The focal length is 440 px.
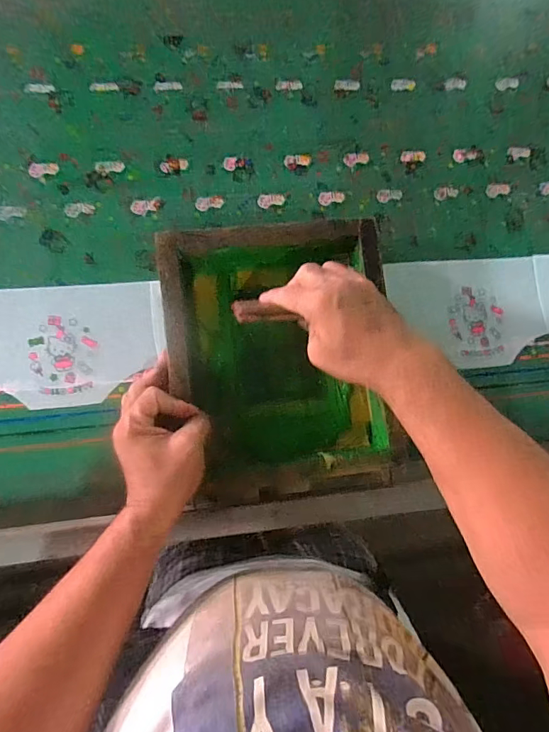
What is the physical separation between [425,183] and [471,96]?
0.482 feet

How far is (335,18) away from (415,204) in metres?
0.28

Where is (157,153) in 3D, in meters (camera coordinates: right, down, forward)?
(-0.144, -0.261, 0.544)

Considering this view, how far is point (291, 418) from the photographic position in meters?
0.54

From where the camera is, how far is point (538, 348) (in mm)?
569

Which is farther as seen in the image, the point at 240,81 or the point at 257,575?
the point at 240,81

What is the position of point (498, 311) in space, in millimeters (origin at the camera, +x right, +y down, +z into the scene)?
(286, -70, 565)

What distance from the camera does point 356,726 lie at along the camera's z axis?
0.918 feet

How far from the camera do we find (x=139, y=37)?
557 mm

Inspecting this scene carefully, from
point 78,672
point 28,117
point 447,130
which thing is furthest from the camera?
point 447,130

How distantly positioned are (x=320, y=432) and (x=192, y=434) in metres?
0.17

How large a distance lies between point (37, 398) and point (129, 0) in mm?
510

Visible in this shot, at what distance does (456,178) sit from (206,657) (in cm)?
60.4

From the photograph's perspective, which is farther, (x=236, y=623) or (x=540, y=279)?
(x=540, y=279)

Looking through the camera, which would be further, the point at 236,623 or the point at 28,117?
the point at 28,117

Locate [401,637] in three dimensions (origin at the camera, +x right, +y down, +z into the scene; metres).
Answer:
(0.109, 0.233, 0.380)

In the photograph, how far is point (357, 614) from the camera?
370 mm

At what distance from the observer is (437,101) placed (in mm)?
600

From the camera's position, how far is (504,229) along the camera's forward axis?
22.99 inches

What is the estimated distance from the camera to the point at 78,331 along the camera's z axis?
1.669ft

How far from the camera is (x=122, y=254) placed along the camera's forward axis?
1.740 feet

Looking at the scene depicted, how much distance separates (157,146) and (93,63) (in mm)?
131

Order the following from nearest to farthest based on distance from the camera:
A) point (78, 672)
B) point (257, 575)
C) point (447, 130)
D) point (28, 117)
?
point (78, 672)
point (257, 575)
point (28, 117)
point (447, 130)
